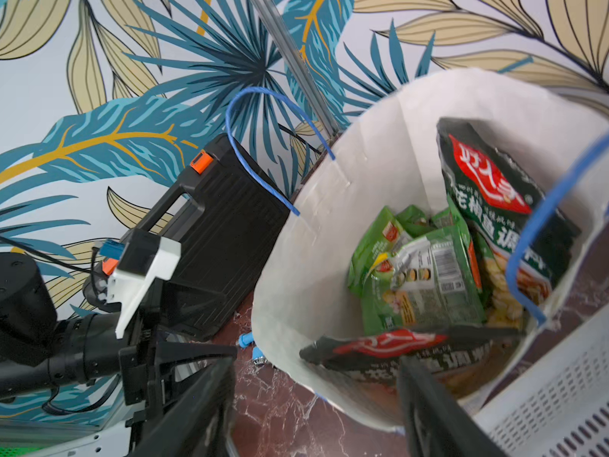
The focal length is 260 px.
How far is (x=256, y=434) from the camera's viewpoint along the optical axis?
0.459 metres

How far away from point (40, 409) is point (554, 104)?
0.984 meters

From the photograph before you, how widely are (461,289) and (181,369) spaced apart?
0.344m

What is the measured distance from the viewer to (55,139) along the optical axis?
1.557 ft

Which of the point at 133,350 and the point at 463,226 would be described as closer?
the point at 133,350

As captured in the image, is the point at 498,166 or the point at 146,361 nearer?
the point at 498,166

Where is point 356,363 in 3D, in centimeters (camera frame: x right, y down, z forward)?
(4.7, 11.2, 22.8)

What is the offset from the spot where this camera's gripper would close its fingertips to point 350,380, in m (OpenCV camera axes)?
(0.040, 0.084, 0.146)

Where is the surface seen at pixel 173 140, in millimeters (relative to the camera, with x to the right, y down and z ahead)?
(-295, -185, 589)

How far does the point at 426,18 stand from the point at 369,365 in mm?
514

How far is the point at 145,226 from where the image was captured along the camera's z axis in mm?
473

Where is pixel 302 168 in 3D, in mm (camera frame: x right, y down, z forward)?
(-5, -183, 841)

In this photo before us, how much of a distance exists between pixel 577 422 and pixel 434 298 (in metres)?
0.178

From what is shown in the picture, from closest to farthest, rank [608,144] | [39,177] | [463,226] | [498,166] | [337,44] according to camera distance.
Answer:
[608,144] → [498,166] → [463,226] → [39,177] → [337,44]

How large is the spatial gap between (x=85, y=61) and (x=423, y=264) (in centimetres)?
64.9

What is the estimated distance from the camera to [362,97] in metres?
0.663

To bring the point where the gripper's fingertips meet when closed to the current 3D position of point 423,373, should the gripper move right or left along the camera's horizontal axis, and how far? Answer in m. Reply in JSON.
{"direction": "right", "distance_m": 0.034}

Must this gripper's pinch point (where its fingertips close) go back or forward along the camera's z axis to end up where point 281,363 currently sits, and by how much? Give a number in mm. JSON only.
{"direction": "forward", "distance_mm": 104}

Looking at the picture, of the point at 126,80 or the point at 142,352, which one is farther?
the point at 126,80

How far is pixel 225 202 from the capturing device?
0.509m

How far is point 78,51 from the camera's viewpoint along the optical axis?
458 mm

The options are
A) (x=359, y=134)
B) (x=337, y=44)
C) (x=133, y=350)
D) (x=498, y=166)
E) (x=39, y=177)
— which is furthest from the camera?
(x=337, y=44)

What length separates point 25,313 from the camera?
0.684 ft

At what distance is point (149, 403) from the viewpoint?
0.774 ft

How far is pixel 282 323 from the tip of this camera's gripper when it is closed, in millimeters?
173

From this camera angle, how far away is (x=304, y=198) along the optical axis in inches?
11.24
